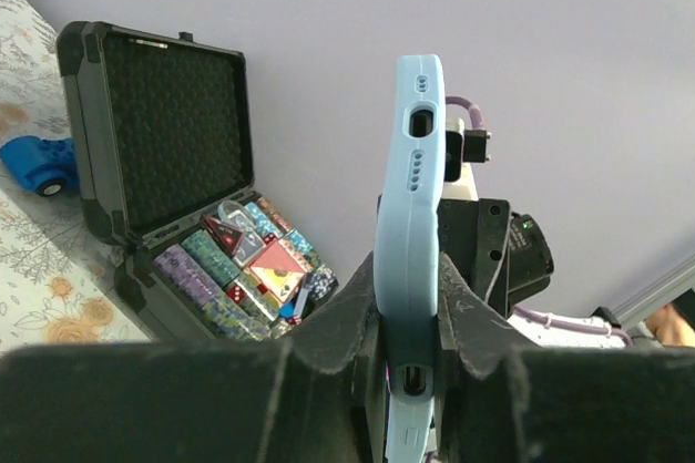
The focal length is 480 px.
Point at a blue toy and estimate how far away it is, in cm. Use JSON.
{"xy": [39, 161], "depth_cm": 46.7}
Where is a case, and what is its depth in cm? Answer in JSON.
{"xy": [153, 86], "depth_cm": 50.9}
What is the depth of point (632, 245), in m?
0.81
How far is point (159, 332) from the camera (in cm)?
48.1
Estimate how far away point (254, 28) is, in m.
0.73
